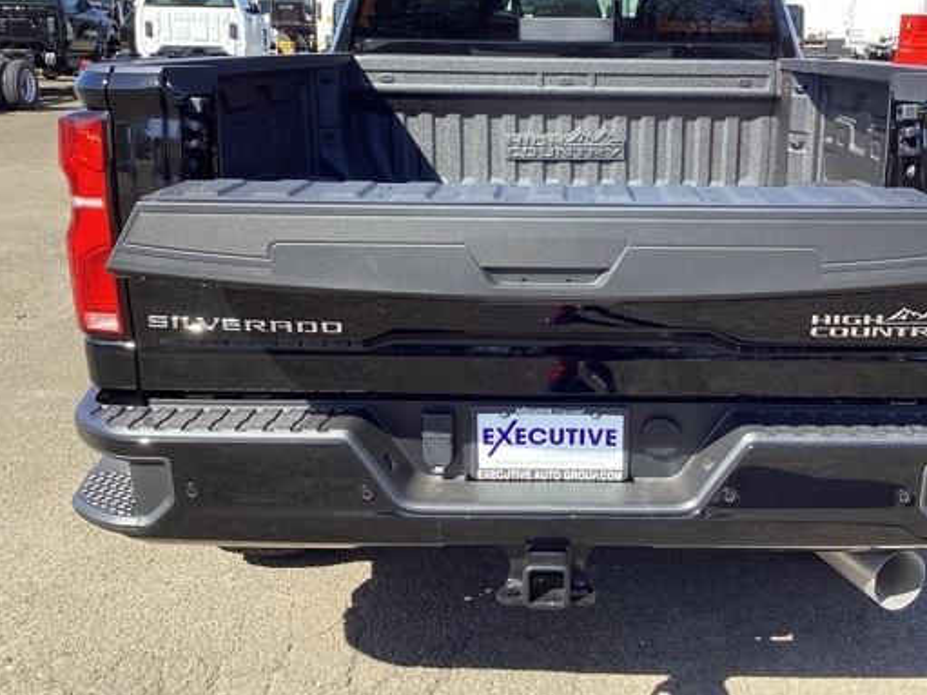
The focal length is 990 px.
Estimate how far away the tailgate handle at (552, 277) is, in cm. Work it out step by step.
Endpoints: (486, 276), (605, 276)
Physical span ≈ 26.6 cm
Apparent span = 605 − 486 = 119 px
Depth = focal length × physical span / apparent span = 990 × 26.6 / 119 = 221.3 cm
